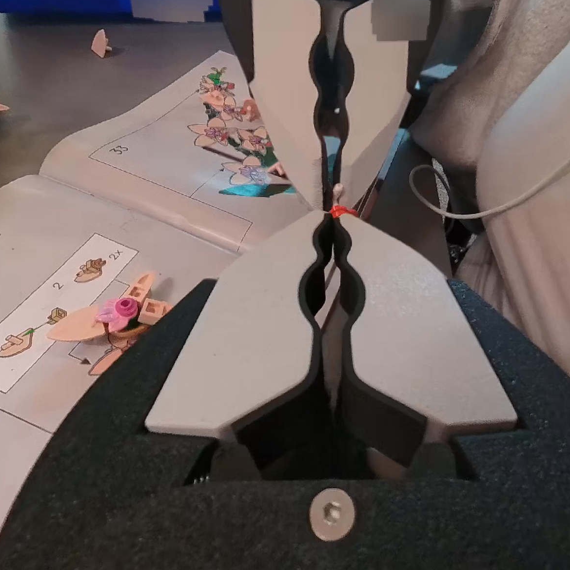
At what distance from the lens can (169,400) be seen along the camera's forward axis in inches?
2.91

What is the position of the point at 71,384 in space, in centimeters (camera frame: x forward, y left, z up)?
(16.7, 7.9, -3.6)

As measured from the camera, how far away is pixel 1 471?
0.492 ft

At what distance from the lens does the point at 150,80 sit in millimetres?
294

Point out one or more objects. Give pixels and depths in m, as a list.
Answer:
- open instruction booklet [17, 260]: 0.197 m
- small tan pin [338, 190]: 0.139 m
- loose petal [100, 43]: 0.302 m

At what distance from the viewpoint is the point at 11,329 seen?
0.583ft

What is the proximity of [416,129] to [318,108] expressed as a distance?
0.161 meters

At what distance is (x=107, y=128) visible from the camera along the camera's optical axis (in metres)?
0.252

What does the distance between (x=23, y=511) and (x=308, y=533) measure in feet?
0.132

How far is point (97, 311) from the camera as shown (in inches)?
6.84

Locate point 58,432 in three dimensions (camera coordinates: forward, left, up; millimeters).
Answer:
(72, 36, -23)

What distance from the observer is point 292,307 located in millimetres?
89

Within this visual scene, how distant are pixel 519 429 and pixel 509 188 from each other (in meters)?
0.144

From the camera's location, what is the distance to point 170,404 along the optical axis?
0.240 feet
